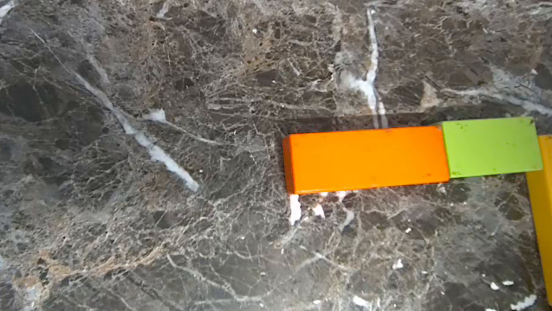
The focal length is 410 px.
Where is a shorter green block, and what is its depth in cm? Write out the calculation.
Pixel: (490, 146)
Edges: (490, 119), (494, 174)
Apparent span = √((494 − 490)² + (174 − 119)²) = 55 px
Real span ≈ 2.9 cm
Distance = focal length × real span ÷ apparent span = 410 × 2.9 ÷ 55 = 21.6 cm
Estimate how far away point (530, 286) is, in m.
0.233
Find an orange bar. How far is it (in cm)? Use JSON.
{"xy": [361, 158], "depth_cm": 21.4}
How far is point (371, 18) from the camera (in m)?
0.247
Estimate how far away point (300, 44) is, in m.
0.236
